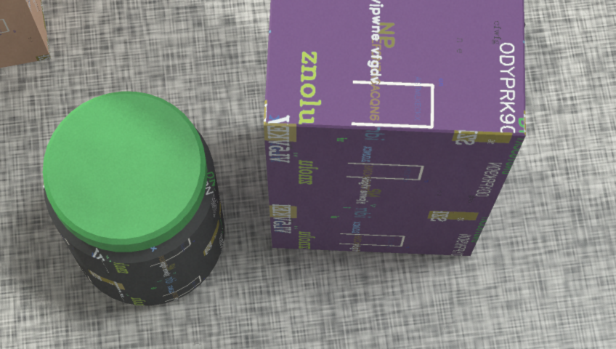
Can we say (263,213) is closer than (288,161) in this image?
No

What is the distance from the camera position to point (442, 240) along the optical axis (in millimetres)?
624

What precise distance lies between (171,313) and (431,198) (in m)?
0.15

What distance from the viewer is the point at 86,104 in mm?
562

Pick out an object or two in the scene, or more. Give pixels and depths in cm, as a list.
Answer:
- box (391,121): 49.0 cm

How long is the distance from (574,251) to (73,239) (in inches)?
9.71

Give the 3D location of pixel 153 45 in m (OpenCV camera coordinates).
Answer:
(-0.080, -0.066, 0.684)

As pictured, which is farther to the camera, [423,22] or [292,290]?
[292,290]

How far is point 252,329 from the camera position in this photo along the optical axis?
2.087ft

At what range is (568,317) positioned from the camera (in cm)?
63.9

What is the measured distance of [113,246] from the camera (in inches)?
21.53

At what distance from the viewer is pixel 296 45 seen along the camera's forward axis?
0.50 metres

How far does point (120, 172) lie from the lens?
55.2 cm

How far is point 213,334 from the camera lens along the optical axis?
2.084ft

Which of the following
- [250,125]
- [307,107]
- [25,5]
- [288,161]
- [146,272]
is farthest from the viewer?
[250,125]

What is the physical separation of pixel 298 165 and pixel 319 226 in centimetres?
8.5

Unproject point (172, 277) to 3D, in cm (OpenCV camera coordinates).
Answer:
(-6.1, 4.6, 59.7)

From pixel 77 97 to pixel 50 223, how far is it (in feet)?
0.22
